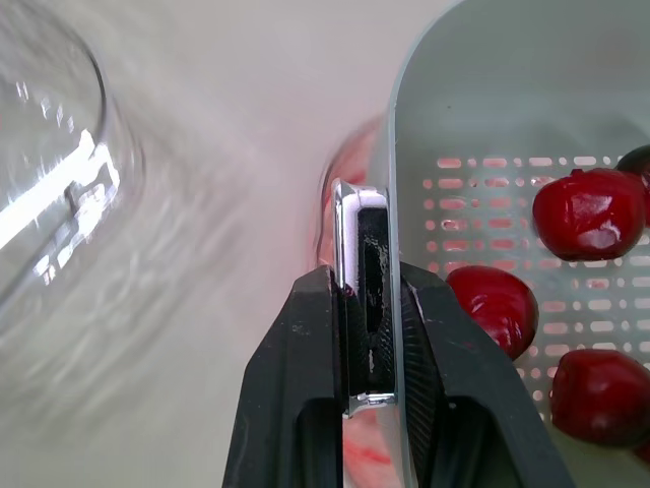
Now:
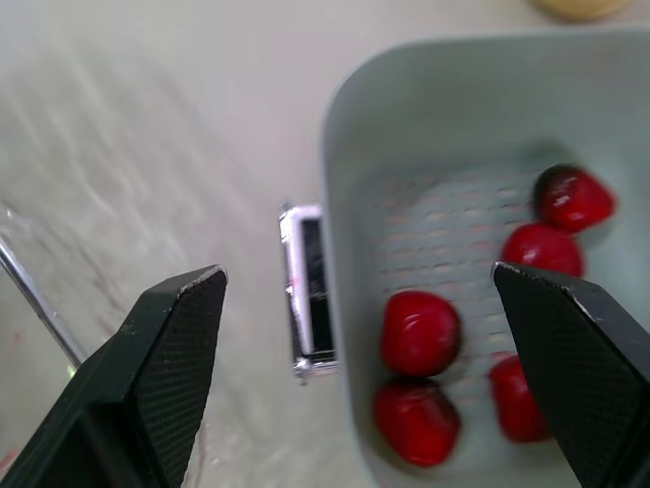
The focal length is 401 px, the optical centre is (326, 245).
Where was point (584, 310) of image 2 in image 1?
on the gripper
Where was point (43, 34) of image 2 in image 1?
out of view
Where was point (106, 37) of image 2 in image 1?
out of view
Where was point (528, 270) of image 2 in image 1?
on the gripper
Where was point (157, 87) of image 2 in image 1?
out of view
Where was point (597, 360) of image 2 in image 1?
on the gripper
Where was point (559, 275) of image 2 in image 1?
on the gripper
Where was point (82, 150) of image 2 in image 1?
out of view
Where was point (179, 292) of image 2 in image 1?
on the gripper
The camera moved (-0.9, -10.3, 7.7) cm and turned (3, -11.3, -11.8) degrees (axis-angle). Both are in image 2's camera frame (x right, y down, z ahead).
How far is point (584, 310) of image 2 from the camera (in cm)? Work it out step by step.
In image 1: it moves with the camera, so can't triangulate
Estimated depth ≈ 6.9 cm
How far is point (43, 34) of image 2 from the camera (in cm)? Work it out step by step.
In image 1: out of view, so can't triangulate
Estimated depth ≈ 18.3 cm
